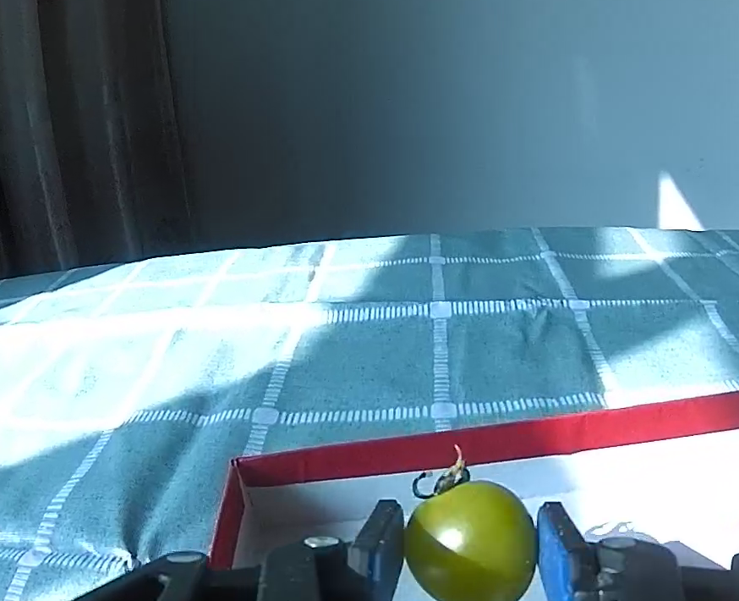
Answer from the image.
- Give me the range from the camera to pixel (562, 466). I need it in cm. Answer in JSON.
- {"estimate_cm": 23.5}
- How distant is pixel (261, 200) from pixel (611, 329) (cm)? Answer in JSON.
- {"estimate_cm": 93.9}
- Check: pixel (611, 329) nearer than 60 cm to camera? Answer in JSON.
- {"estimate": true}
